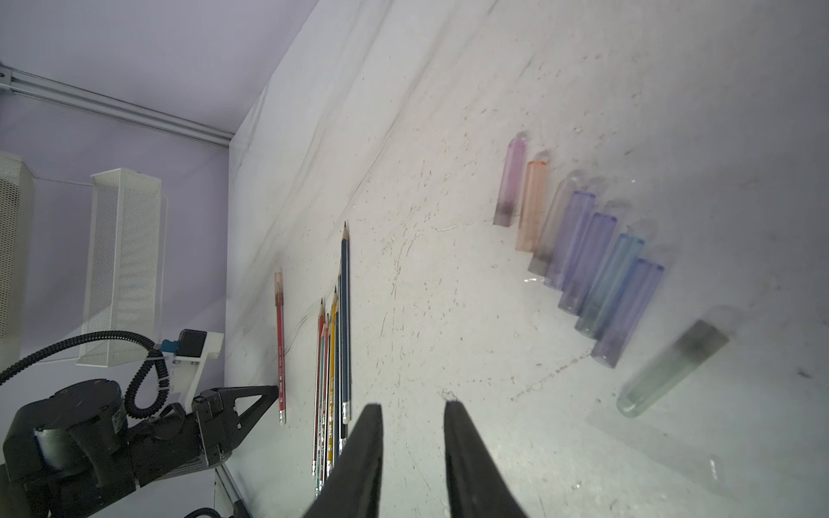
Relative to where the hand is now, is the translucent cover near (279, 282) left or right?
Should be left.
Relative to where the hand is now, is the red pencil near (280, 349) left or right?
Should be left.
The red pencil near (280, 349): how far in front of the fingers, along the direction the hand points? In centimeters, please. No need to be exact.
Approximately 25 cm.
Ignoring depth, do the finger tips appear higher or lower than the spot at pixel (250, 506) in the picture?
The finger tips are higher in the picture.
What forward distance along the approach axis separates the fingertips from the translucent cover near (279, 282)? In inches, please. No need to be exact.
12 in or so.
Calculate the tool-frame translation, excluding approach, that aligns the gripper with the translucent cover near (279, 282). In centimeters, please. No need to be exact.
Move the gripper 20 cm to the left and 15 cm down.
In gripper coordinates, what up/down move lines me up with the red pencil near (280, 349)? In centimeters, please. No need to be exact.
The up/down move of the end effector in its own frame that lines it up with the red pencil near (280, 349) is 22 cm down.
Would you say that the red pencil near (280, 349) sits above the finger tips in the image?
Yes.
